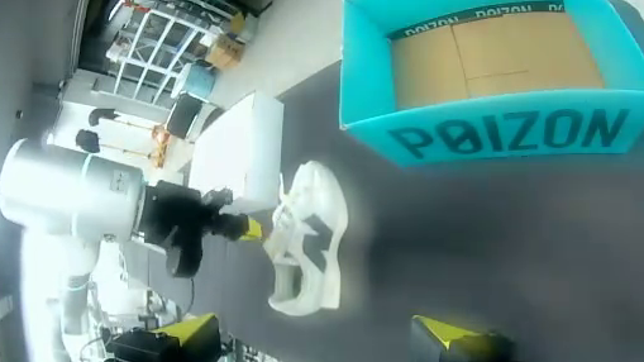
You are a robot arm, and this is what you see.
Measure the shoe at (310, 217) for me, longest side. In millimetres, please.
282 millimetres
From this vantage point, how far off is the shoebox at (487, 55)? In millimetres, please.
313 millimetres
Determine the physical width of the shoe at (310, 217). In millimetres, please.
126 millimetres
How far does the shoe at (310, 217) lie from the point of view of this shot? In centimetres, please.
46.9 centimetres
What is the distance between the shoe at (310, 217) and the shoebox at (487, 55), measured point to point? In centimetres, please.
42.8 centimetres
